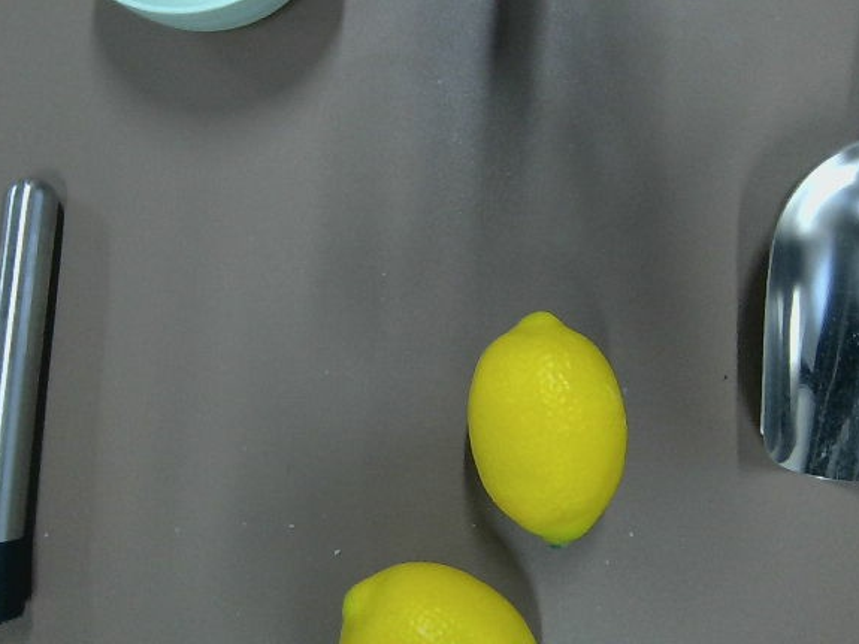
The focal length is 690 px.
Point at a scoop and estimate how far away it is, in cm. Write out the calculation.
Pixel: (826, 348)
Edge pixels: (826, 162), (826, 477)
Span in the image = 477 − 162 = 315 px
Physical span ≈ 13.8 cm
Distance = focal length × physical span ÷ span in the image = 690 × 13.8 ÷ 315 = 30.2 cm
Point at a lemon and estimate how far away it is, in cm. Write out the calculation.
Pixel: (544, 408)
Edge pixels: (493, 499), (601, 354)
Span in the image = √((601 − 493)² + (499 − 354)²) = 181 px
Physical span ≈ 7.2 cm
Distance = focal length × physical span ÷ span in the image = 690 × 7.2 ÷ 181 = 27.4 cm
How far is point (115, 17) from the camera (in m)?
0.370
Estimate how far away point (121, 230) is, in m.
0.353
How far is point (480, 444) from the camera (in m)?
0.279
